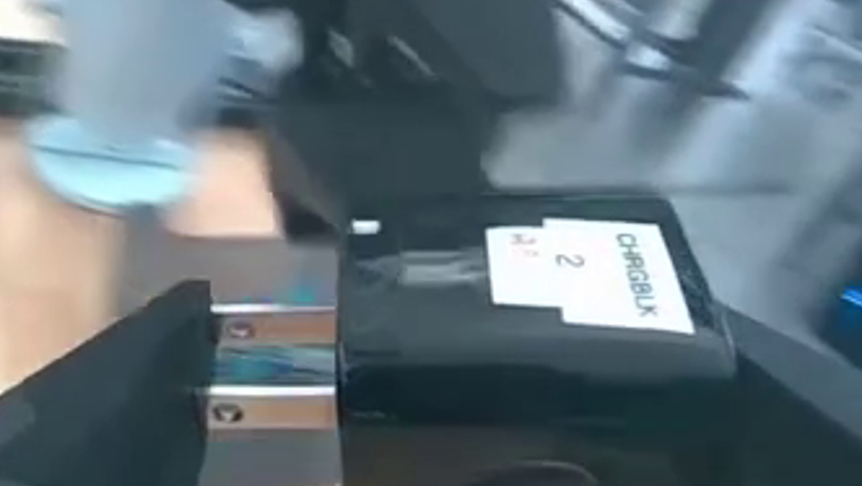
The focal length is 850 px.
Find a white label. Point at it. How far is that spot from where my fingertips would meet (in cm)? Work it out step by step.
Where the fingertips would meet: at (415, 343), depth ≈ 10.9 cm
White label: at (614, 266), depth ≈ 9.0 cm
Ahead = object depth − fingertip depth = 9.0 − 10.9 = -1.9 cm
Right of the fingertips ≈ 1.9 cm
Down from the fingertips ≈ -1.1 cm
Distance = √(ahead² + right² + down²) = √((-1.9)² + 1.9² + (-1.1)²) = 2.9 cm
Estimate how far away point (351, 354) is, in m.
0.084
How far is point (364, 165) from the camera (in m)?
0.176
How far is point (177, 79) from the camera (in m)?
0.512
